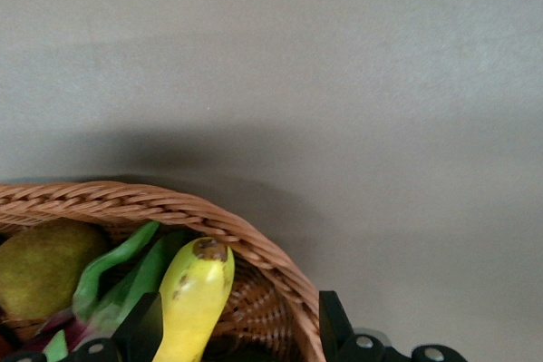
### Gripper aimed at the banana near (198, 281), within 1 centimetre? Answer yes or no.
no

